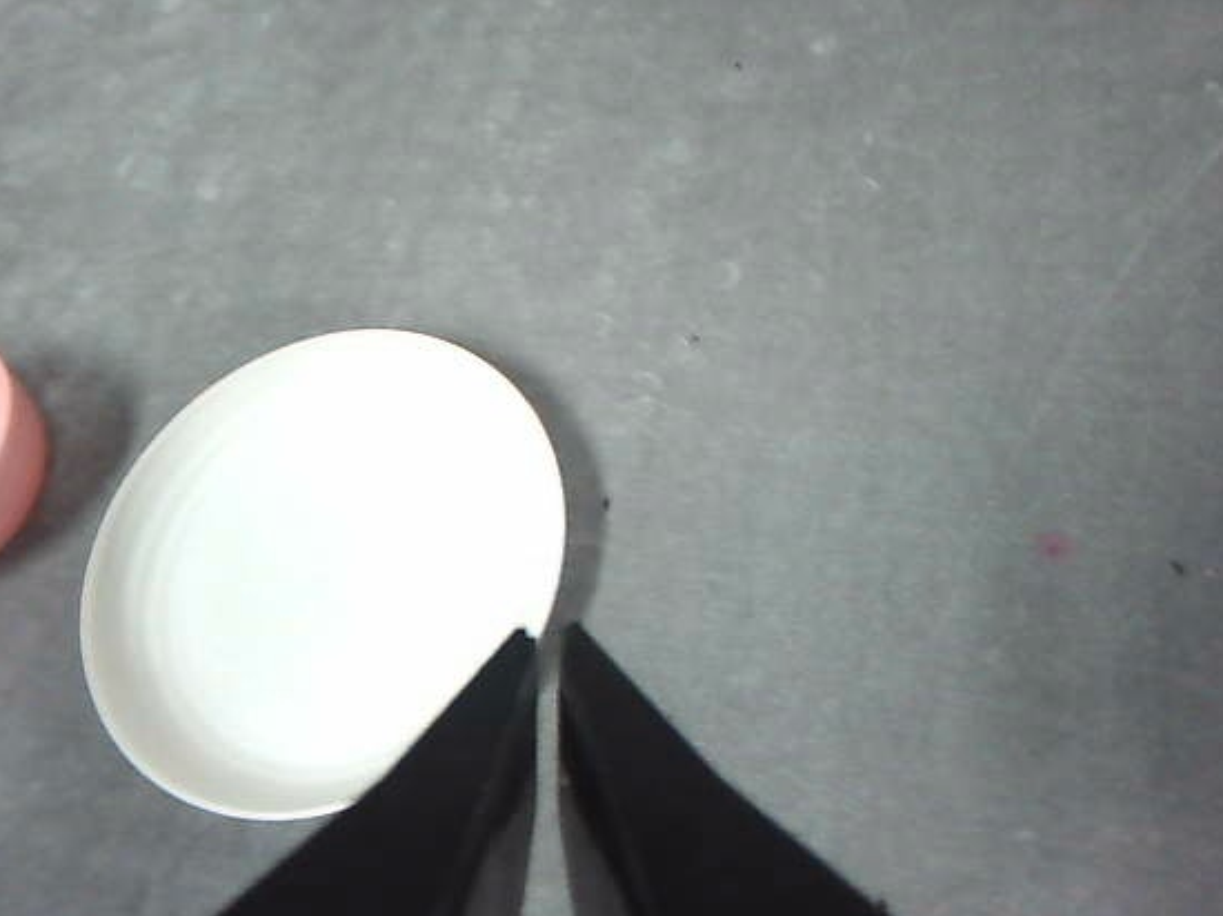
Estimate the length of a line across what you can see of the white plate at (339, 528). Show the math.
Physical size: about 19.9 cm
Edge pixels: (117, 742), (511, 385)
Size in pixels = sqrt((511 - 117)^2 + (742 - 385)^2) = 532 px
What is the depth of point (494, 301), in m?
0.466
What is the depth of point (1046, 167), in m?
0.426
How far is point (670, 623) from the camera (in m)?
0.370
